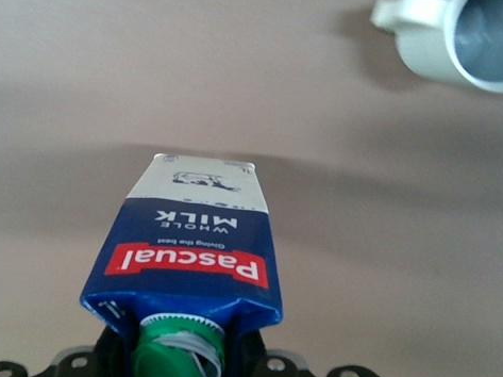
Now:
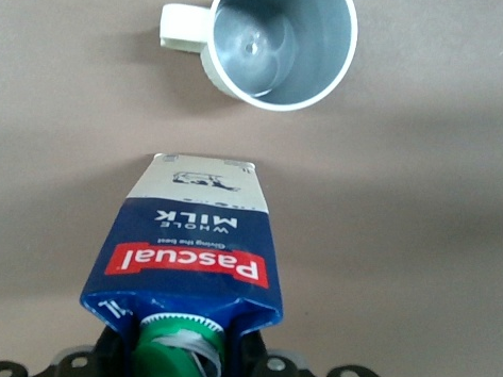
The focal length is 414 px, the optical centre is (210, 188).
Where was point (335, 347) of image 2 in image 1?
[453, 305]
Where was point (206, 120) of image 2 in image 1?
[389, 93]
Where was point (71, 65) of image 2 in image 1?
[288, 32]
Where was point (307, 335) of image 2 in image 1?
[431, 290]
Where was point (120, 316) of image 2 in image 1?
on the gripper
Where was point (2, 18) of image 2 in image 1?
out of view
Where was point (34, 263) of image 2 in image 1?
hidden
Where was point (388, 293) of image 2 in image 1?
out of view
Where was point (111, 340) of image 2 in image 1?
on the gripper
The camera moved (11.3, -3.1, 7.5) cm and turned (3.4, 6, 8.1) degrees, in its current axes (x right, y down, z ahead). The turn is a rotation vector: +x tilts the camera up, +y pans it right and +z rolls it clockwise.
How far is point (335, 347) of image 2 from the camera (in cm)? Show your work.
Same point in image 1: (453, 305)
Lens distortion: small
Without the rotation = (453, 305) rotated by (-3.4, -6, -8.1) degrees = (416, 293)
Parallax in x = 416 - 335 = 81 px
Pixels from centre = 416 - 210 = 206 px
Depth = (focal length × move right - pixels from centre × move ahead) / parallax = (414 × 11.3 - 206 × 7.5) / 81 = (4678.2 - 1545) / 81 = 3133.2 / 81 = 38.7 cm
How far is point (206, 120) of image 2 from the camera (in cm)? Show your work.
Same point in image 1: (389, 93)
Lens distortion: small
Without the rotation = (389, 93) rotated by (-3.4, -6, -8.1) degrees = (325, 101)
Parallax in x = 325 - 206 = 119 px
Pixels from centre = 325 - 210 = 115 px
Depth = (focal length × move right - pixels from centre × move ahead) / parallax = (414 × 11.3 - 115 × 7.5) / 119 = (4678.2 - 862.5) / 119 = 3815.7 / 119 = 32.1 cm
